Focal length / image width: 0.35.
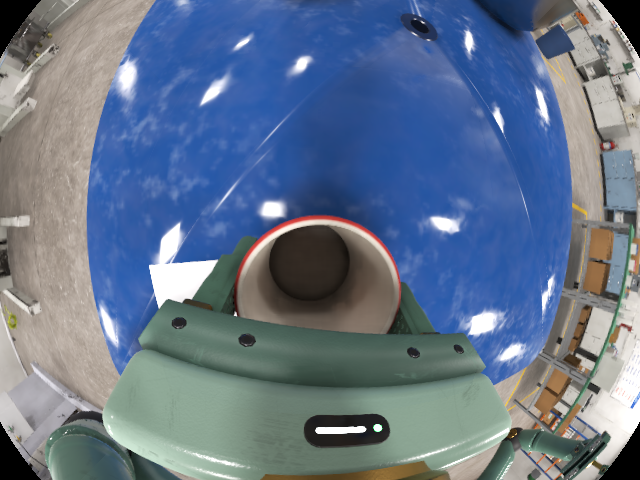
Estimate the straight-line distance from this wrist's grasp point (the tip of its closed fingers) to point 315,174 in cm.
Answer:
11.5

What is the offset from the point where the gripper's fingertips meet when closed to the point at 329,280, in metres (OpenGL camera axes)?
(0.012, -0.021, -0.036)

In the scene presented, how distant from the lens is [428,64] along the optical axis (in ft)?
0.751

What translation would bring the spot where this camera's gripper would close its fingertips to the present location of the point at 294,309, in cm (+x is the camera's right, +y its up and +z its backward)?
(-1.6, -3.9, -1.2)

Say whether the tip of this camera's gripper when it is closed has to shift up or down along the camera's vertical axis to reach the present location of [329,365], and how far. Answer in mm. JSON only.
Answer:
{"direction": "down", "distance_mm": 19}

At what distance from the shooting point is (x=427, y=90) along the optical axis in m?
0.233

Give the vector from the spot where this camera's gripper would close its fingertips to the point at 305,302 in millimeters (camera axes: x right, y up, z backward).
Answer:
(-9, -39, -32)

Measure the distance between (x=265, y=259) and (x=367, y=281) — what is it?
0.074m

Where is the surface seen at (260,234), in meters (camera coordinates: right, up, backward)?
(-0.064, 0.006, -0.231)

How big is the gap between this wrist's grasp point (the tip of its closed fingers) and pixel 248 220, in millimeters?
111

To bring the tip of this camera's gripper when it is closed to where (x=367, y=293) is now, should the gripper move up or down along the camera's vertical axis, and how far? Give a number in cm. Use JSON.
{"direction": "down", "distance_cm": 2.0}

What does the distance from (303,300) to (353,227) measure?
0.373ft

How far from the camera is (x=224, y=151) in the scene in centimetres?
21.7

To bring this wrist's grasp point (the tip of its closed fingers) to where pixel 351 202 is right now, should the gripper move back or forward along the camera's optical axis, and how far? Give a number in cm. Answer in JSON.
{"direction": "forward", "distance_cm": 8.7}

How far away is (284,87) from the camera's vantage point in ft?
0.705

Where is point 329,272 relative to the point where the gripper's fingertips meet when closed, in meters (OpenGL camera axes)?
(0.012, -0.014, -0.035)

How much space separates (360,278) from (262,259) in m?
0.070

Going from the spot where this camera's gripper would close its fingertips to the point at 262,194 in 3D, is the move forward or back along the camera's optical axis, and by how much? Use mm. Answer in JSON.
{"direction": "forward", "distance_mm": 75}

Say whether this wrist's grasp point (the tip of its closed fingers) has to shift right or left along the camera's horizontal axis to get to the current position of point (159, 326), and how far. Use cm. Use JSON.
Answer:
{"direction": "left", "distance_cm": 4.1}

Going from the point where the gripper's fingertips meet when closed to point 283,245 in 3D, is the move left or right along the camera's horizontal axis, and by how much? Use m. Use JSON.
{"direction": "left", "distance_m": 0.026}
